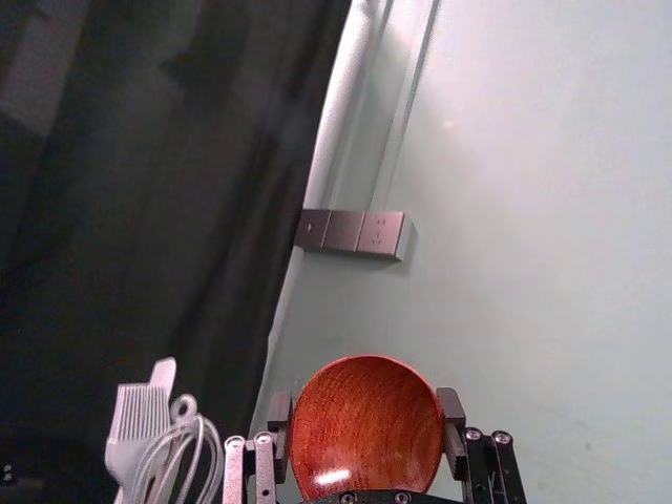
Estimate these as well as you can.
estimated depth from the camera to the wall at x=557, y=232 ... 65 cm
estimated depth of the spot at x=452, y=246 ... 74 cm
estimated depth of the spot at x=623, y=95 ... 65 cm
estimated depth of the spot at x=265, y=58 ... 88 cm
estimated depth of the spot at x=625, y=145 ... 63 cm
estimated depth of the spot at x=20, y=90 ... 63 cm
